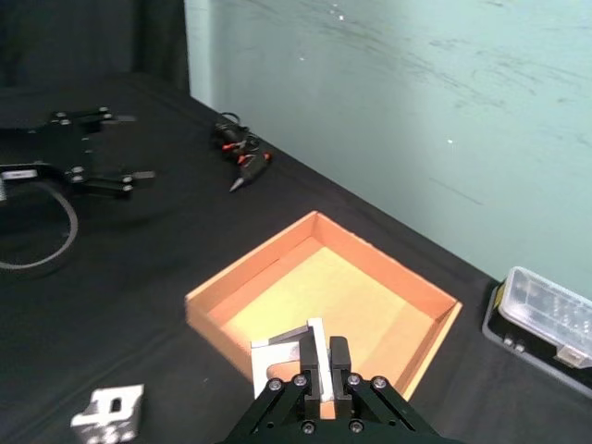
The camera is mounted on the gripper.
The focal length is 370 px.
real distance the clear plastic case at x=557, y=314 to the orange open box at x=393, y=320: 0.173 m.
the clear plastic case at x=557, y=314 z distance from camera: 0.387 m.
